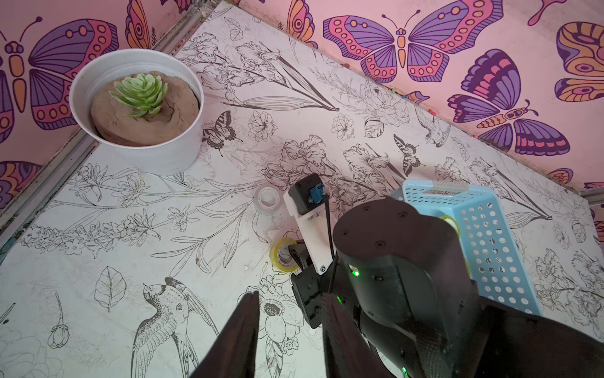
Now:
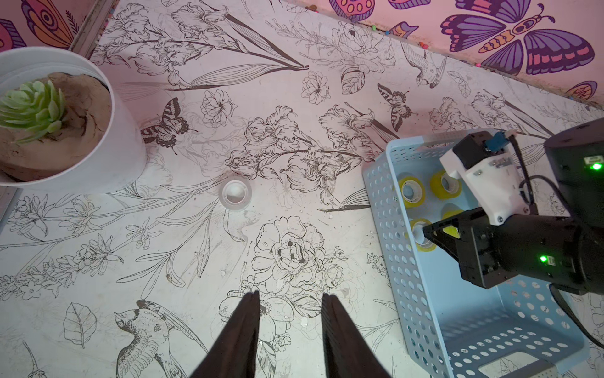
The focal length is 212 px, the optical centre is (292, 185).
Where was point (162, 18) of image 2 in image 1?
[228, 48]
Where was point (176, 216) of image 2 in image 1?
[213, 208]
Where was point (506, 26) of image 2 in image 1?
[499, 111]
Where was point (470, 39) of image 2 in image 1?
[470, 115]
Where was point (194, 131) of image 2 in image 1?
[240, 140]
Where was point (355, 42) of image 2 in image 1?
[378, 99]
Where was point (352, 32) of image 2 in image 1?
[376, 90]
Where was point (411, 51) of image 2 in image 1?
[422, 114]
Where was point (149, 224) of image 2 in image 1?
[189, 210]
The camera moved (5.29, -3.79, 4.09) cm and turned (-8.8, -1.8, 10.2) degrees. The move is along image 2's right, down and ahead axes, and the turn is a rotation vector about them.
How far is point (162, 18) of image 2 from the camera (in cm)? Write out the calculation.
Same point in image 1: (228, 48)
Lens distortion: small, but non-square pixels can throw off triangulation
Depth: about 36.8 cm
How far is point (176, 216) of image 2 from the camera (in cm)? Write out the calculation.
Same point in image 1: (213, 208)
Lens distortion: small
With the camera's turn undone = (213, 208) rotated by (8.8, 1.8, -10.2) degrees = (224, 188)
Disparity in x = 224 - 176 = 48 px
Pixels from centre = 224 - 292 = -68 px
Depth = (focal length * move right - pixels from centre * move ahead) / disparity = (212 * 5.29 - (-68) * 4.09) / 48 = (1121.48 - (-278.12)) / 48 = 1399.6 / 48 = 29.2 cm
